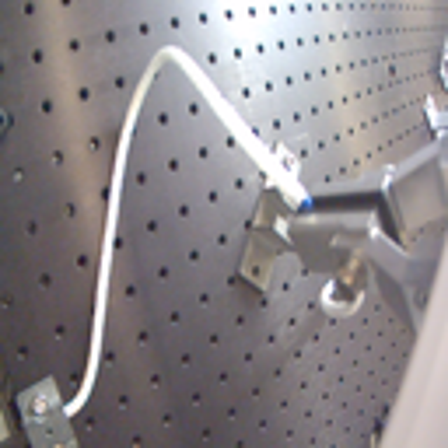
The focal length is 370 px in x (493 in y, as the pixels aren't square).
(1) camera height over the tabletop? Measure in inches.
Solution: ~8.8 inches.
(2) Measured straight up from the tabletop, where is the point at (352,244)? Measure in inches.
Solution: ~6.2 inches.
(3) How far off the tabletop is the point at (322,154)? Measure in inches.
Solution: ~0.0 inches.
